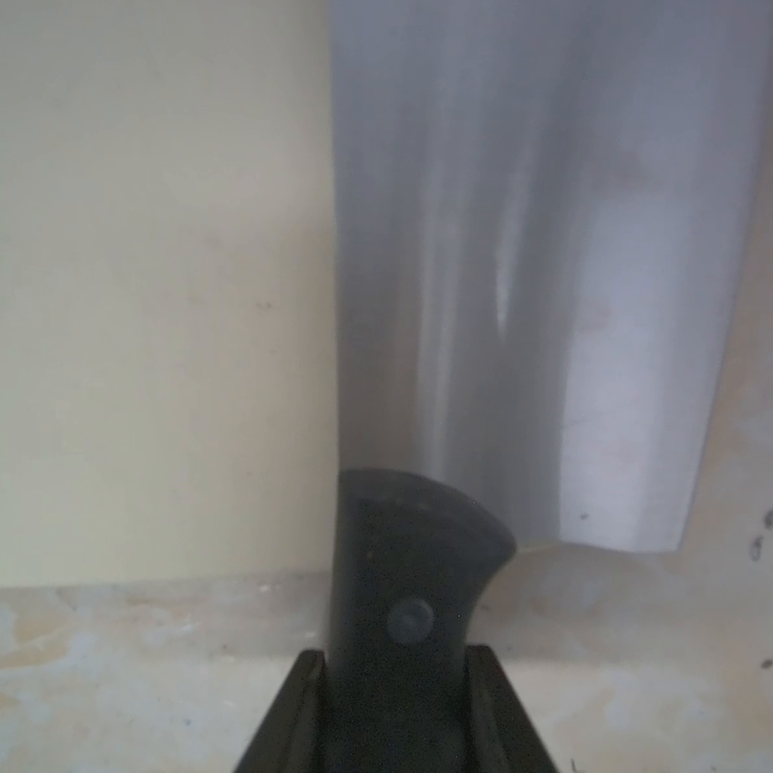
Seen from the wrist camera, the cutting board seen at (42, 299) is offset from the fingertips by 2.4 in to the left.
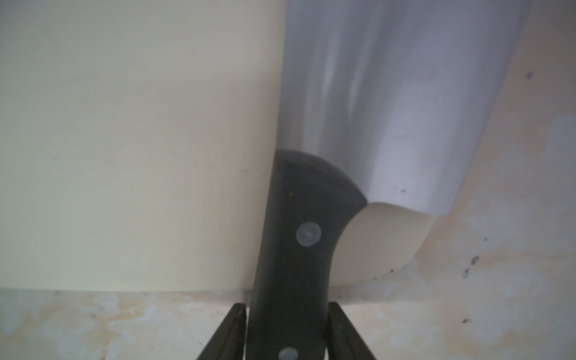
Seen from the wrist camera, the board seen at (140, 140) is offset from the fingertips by 1.9 in to the left.
